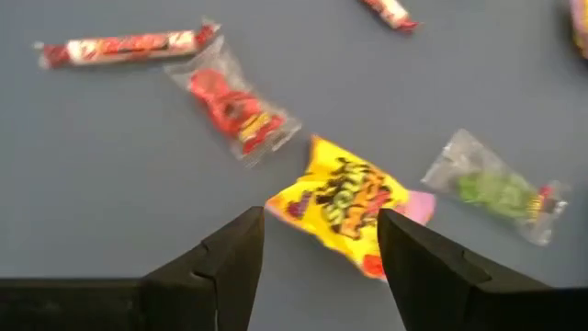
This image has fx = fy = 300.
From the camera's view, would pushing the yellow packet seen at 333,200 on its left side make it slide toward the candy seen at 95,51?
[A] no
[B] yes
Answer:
[A] no
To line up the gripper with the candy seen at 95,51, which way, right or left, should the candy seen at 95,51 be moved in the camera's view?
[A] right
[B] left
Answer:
[A] right
